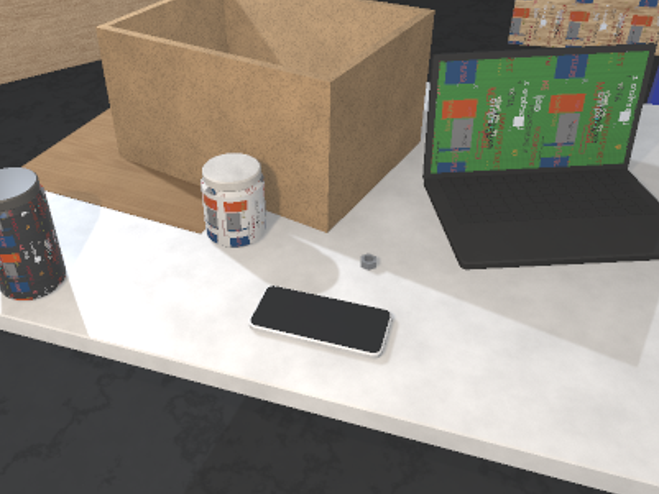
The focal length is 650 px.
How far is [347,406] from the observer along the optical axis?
2.198 ft

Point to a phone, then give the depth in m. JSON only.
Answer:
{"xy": [322, 320], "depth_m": 0.749}

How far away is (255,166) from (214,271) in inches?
5.69

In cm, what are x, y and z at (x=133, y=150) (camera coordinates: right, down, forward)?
(-31.6, -15.6, 101.9)

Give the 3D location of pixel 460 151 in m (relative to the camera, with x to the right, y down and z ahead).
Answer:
(0.189, -0.140, 0.971)

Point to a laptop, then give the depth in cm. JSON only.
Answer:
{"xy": [544, 158], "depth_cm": 99.3}

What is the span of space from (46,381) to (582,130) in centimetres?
128.4

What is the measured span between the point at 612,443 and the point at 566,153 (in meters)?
0.48

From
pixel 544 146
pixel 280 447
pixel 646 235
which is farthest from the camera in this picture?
pixel 280 447

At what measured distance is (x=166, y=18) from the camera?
1017mm

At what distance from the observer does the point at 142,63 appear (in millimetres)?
903

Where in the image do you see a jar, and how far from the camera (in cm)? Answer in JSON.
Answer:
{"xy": [234, 199], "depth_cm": 80.9}

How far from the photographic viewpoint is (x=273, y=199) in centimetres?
91.2

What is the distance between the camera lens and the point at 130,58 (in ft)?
2.98

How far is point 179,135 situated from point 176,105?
0.05 m

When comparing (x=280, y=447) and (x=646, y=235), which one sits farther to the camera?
(x=280, y=447)

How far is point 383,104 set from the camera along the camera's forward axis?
2.999ft

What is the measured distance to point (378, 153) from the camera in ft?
3.14

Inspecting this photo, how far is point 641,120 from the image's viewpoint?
3.834ft
